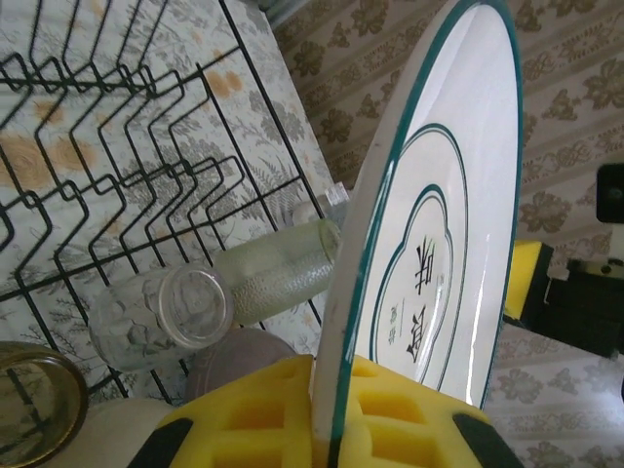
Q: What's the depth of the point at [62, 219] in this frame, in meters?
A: 0.297m
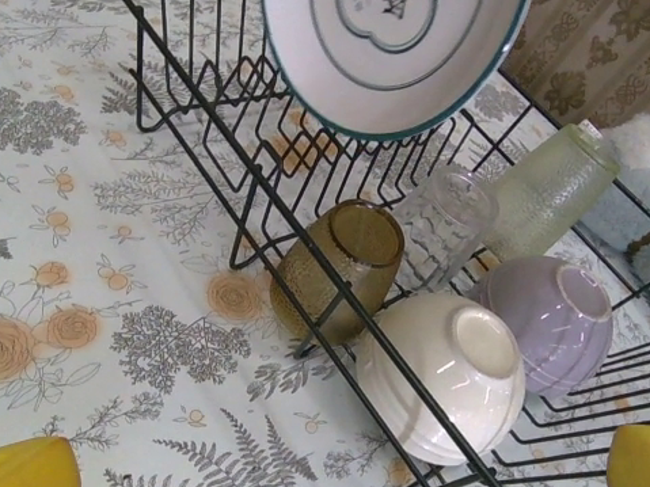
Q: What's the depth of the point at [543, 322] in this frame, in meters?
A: 0.370m
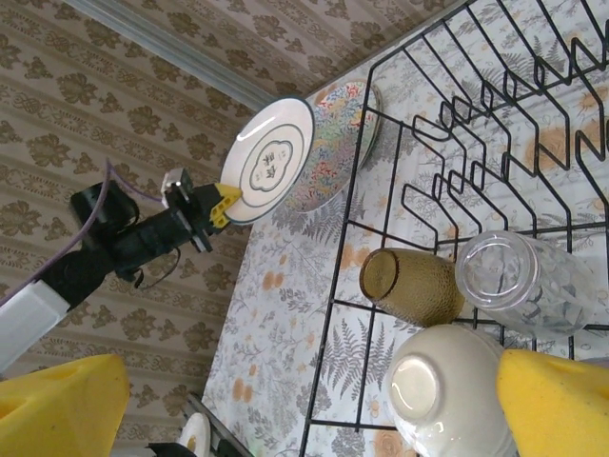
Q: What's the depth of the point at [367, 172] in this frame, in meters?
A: 0.576m
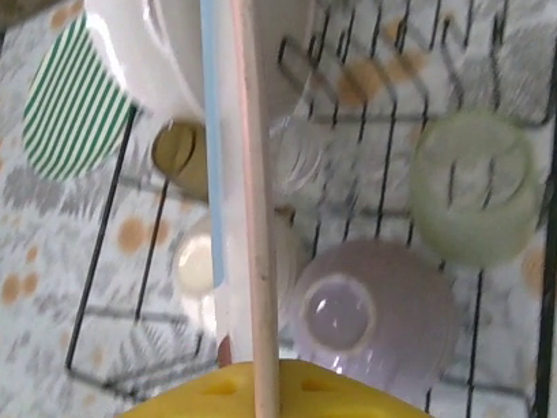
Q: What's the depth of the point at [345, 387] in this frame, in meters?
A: 0.081m
